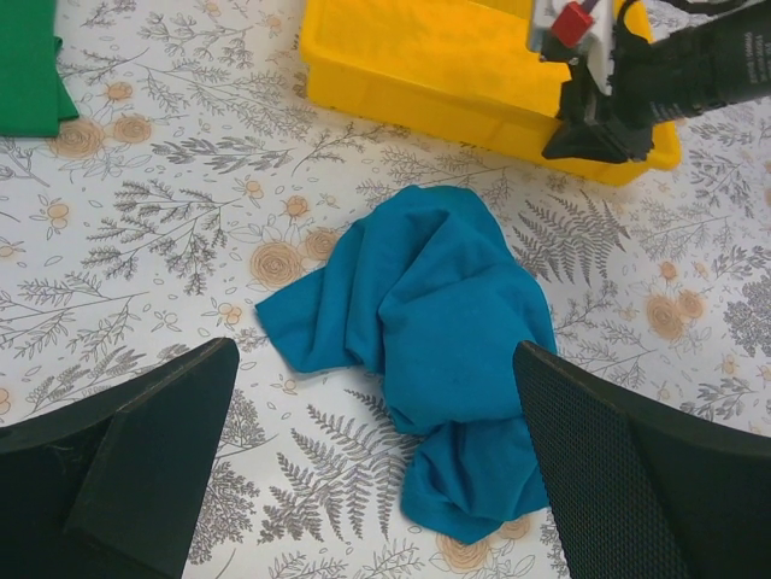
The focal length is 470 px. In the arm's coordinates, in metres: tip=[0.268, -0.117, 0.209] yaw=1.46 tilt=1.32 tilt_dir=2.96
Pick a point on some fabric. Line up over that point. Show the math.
Fabric: pixel (422, 298)
Where the gripper would land: (291, 436)
Gap right in the picture ≈ 0.073 m
Gap up in the picture ≈ 0.086 m
Picture right, in the arm's axes = (cos(yaw), sin(yaw)) = (cos(1.46), sin(1.46)) = (0.111, 0.994)
Picture up, in the arm's axes = (-sin(yaw), cos(yaw)) = (-0.994, 0.111)
Move = gap right × picture right + gap up × picture up = 0.073 × (0.111, 0.994) + 0.086 × (-0.994, 0.111) = (-0.077, 0.082) m
Goal = tip + move = (0.268, -0.117) + (-0.077, 0.082) = (0.191, -0.035) m
Distance to move = √((-0.077)² + 0.082²) = 0.112 m
Lined up before moving (within 0.02 m)? 0.112 ≥ 0.02, so no
